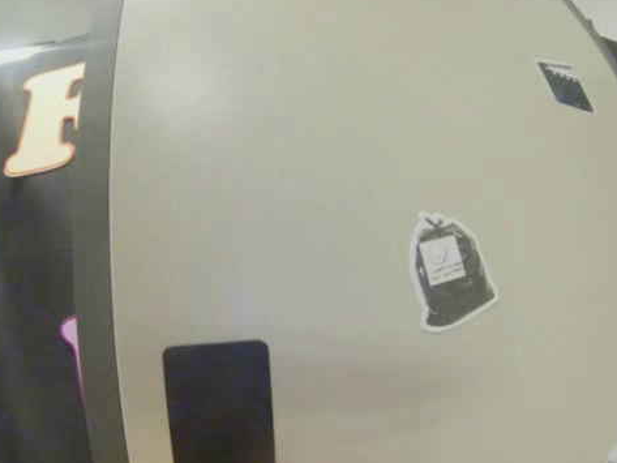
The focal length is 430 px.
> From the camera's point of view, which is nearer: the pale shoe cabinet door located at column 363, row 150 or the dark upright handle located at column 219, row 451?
The dark upright handle is closer.
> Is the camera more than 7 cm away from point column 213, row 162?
yes
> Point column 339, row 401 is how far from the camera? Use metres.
Point column 339, row 401 sits about 0.138 m away.
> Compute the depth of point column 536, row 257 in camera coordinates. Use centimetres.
The camera is 17.2 cm from point column 536, row 257.
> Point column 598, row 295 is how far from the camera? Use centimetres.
Approximately 17.7 cm.
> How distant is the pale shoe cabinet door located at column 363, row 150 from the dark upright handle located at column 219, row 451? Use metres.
approx 0.133 m
